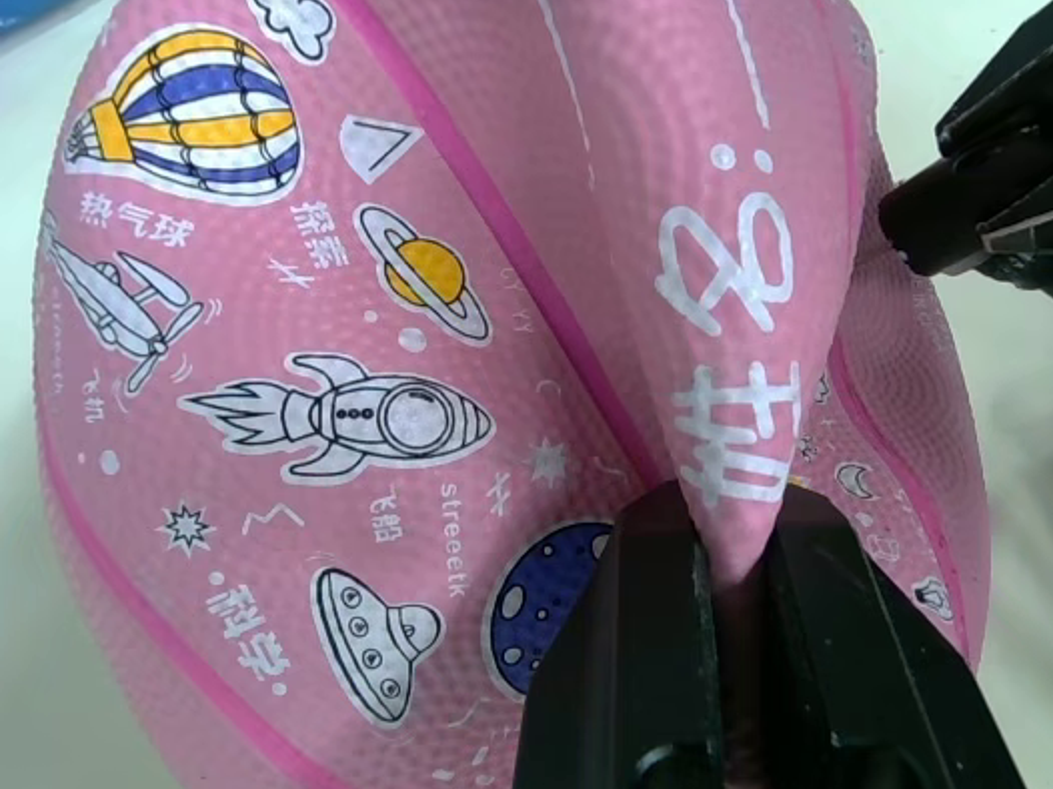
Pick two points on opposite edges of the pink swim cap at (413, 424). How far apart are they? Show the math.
Actual size ≈ 14.5 cm
Opposite edges: (41, 424), (971, 424)
Apparent size = 971 - 41 = 930 px
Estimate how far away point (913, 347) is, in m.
0.146
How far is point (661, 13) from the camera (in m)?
0.067
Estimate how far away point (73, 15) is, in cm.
31.8
